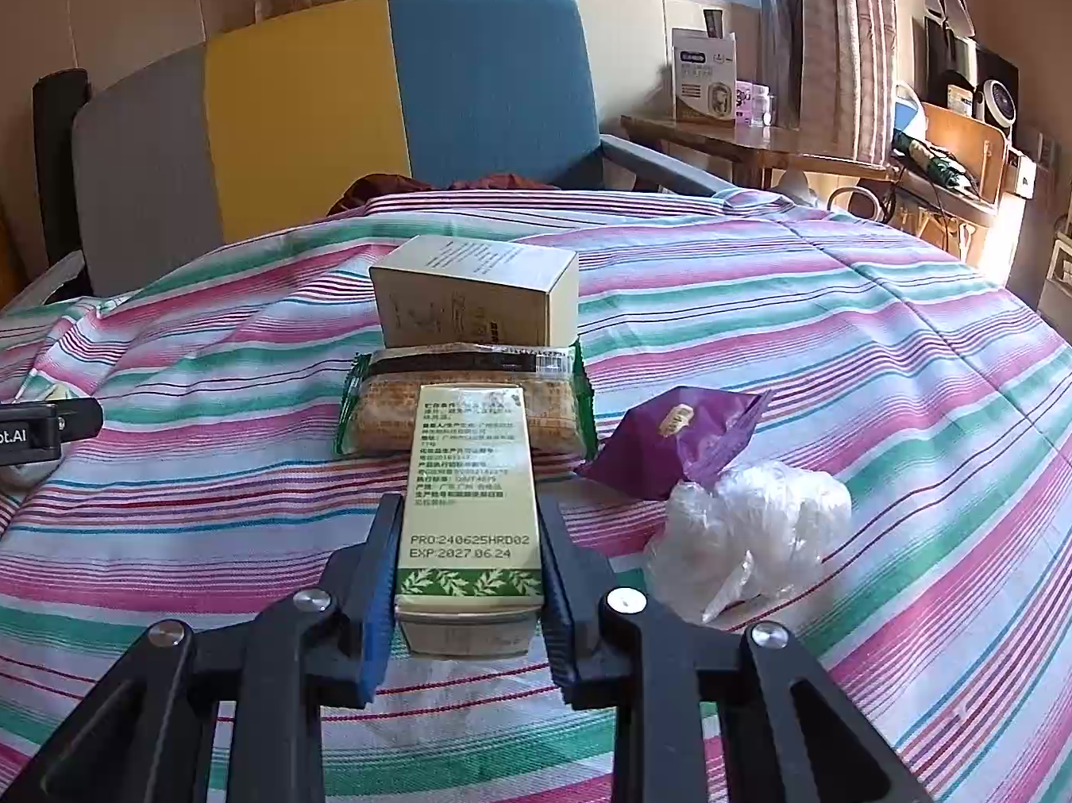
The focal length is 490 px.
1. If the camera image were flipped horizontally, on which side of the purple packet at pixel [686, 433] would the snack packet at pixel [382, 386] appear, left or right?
Right.
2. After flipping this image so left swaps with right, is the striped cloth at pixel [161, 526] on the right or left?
Right.
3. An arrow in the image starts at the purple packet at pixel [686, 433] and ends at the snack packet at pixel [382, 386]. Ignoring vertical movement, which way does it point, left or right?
Left.
